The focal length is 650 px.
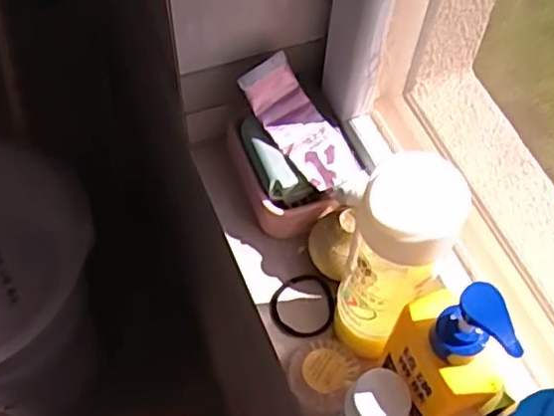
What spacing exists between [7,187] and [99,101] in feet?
0.76

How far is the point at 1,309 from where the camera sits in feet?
3.51

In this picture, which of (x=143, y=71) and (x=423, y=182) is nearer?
(x=423, y=182)

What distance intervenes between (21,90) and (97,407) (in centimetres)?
58.5

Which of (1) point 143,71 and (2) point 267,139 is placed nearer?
(2) point 267,139

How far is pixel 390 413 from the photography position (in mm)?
398

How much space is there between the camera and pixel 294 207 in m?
0.55

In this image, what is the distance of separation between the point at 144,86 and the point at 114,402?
588 mm

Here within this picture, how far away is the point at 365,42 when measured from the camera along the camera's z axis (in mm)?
489

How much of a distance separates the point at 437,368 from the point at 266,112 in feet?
0.88

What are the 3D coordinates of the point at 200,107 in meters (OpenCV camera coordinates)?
(-0.069, -0.090, 0.585)

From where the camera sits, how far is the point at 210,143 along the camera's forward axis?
612mm

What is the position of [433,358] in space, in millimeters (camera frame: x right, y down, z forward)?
(92, 89, 383)

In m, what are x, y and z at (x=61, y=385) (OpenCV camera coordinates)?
(-0.383, 0.315, 1.158)

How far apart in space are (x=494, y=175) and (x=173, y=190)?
602 millimetres

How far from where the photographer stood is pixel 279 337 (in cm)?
52.8

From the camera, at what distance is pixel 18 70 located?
1078 mm

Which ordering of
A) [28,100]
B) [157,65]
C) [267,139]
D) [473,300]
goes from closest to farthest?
[473,300], [267,139], [157,65], [28,100]

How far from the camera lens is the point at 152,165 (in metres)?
1.08

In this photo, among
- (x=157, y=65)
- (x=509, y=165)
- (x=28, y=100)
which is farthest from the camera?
(x=28, y=100)

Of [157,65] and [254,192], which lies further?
[157,65]

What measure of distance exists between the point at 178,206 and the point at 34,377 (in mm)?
368

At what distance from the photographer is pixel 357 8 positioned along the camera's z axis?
18.74 inches
